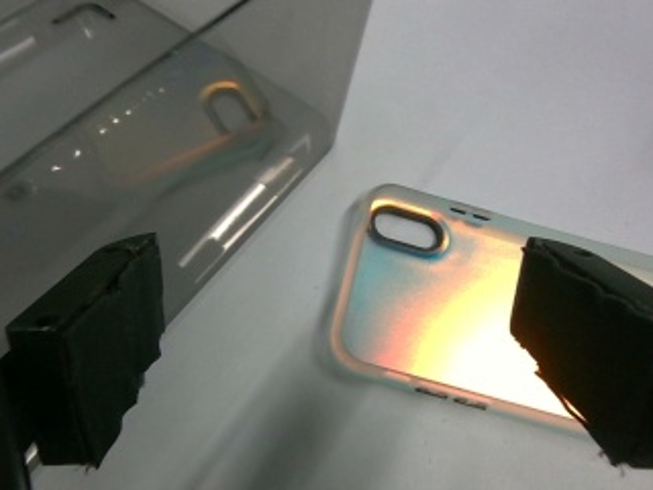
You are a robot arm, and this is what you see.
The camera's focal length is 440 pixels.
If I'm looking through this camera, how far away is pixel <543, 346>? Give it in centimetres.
about 9.0cm
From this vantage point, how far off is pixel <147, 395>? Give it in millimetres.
about 139mm
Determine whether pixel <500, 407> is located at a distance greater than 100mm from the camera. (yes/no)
yes
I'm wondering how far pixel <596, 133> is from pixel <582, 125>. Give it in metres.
about 0.008m
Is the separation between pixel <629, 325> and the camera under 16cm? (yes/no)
yes
